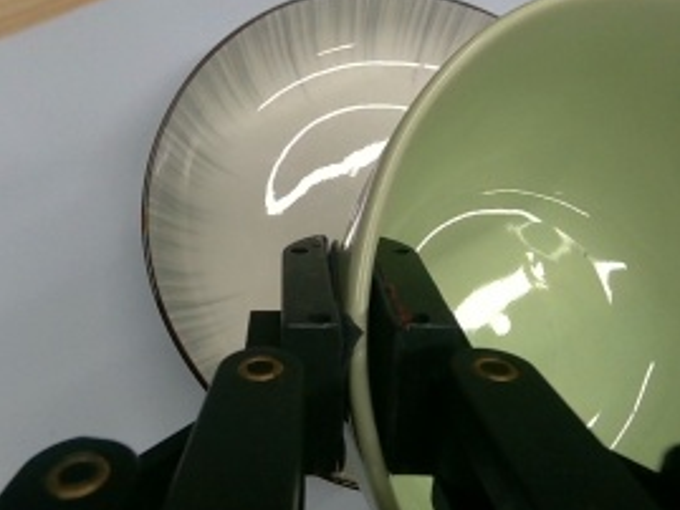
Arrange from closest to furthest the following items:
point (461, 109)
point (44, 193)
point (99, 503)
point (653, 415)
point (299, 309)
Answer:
1. point (99, 503)
2. point (299, 309)
3. point (461, 109)
4. point (653, 415)
5. point (44, 193)

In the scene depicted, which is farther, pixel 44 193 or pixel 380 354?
pixel 44 193

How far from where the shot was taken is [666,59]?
0.119 metres

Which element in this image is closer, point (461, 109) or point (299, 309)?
point (299, 309)

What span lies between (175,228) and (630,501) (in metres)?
0.155

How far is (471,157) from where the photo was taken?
0.145 m

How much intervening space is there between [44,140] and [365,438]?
7.12 inches

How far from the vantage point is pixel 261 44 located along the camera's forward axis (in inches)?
7.91

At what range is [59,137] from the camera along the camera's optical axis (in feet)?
0.659

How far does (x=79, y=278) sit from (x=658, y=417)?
0.621 feet

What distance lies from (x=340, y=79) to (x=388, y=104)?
22mm

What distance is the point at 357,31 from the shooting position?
0.719 ft

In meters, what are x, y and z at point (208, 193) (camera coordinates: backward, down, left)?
(-0.195, -0.022, 0.048)

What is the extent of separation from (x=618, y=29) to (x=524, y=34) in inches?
0.86

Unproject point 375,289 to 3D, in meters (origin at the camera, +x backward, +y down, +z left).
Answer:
(-0.089, 0.005, -0.005)

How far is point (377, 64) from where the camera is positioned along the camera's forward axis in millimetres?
224

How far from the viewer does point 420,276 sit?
0.092 m

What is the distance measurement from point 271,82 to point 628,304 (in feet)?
0.471

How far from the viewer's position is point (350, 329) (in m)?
0.083

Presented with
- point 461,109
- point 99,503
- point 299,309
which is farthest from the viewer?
point 461,109

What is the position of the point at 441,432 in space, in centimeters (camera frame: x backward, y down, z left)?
(-7.8, 2.5, -1.4)

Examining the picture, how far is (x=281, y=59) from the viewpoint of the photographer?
209mm

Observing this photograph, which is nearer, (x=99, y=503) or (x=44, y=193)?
(x=99, y=503)
